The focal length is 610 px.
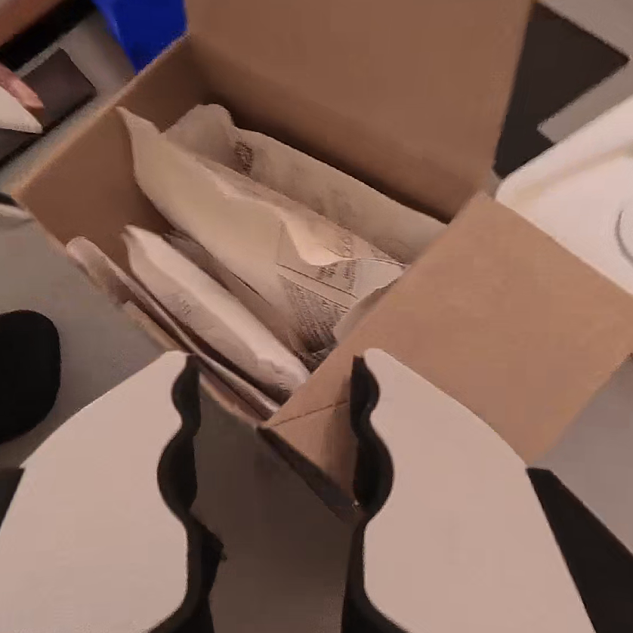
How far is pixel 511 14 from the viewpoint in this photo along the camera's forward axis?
0.500 ft

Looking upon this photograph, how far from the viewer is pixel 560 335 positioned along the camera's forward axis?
15.4 centimetres

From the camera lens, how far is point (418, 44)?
0.173 metres

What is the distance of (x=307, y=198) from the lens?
0.722ft
